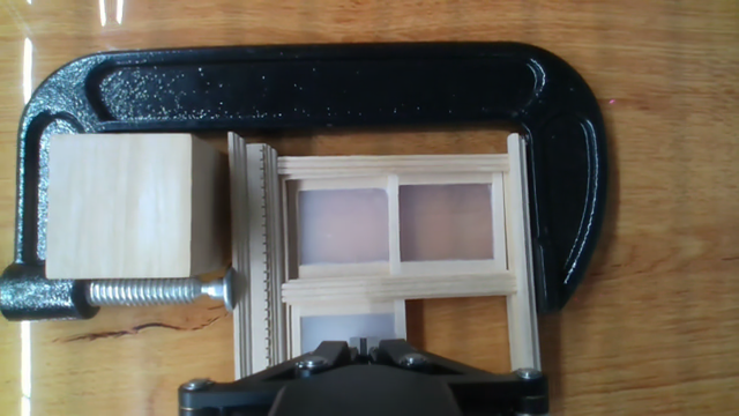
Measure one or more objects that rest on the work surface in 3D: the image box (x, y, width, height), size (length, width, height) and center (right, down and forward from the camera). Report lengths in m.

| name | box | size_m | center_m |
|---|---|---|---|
| wooden block | [46, 134, 183, 144] | [0.065, 0.060, 0.056] | [-0.103, 0.000, 0.250] |

